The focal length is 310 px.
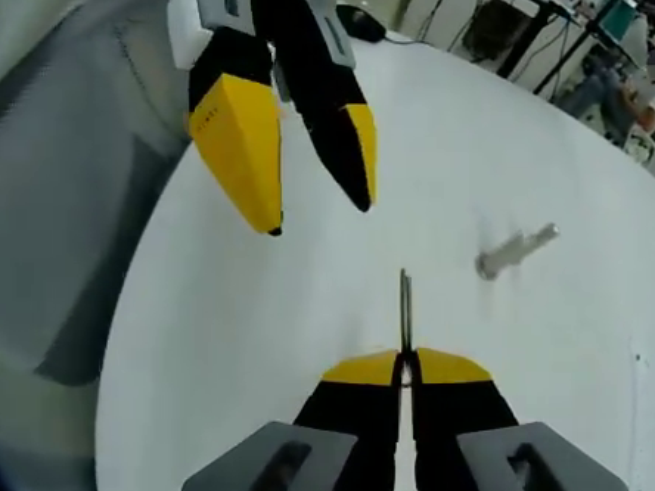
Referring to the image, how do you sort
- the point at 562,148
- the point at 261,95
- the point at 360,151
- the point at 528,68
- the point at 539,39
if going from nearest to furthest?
the point at 261,95
the point at 360,151
the point at 562,148
the point at 539,39
the point at 528,68

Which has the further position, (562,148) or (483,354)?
(562,148)

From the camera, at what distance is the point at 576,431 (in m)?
0.20

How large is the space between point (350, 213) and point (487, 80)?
0.37 m

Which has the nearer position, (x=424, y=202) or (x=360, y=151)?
(x=360, y=151)

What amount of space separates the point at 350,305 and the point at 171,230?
15.5 centimetres

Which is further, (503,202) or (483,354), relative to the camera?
(503,202)

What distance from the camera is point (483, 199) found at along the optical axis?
30.3 cm

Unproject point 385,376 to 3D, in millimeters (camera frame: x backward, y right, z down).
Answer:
(-89, 16, 41)

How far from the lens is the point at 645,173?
0.45m

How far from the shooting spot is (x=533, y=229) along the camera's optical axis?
0.30 metres

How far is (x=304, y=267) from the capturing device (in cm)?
24.3

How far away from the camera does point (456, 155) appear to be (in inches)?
12.72

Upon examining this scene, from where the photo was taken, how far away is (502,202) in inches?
12.09

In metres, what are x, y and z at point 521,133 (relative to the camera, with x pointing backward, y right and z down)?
(-0.373, 0.280, -0.164)

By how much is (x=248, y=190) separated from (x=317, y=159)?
0.21 metres

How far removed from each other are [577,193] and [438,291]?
305mm

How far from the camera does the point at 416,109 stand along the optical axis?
0.34 m

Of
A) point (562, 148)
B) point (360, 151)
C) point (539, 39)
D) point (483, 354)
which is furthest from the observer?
point (539, 39)

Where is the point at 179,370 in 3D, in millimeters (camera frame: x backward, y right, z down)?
(-194, -110, 90)

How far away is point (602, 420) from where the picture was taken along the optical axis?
0.21 metres

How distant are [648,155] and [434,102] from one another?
2.06 m

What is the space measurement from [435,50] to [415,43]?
3.8cm
